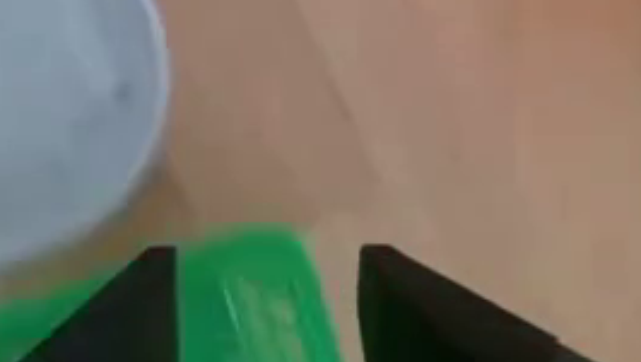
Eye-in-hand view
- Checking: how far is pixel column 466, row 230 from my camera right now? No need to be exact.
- Maybe 20 cm.
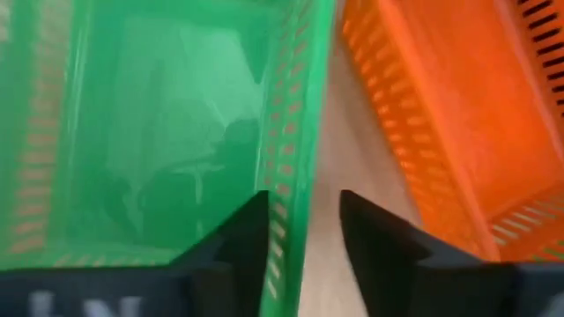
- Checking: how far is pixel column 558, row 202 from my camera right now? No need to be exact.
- Maybe 15 cm.
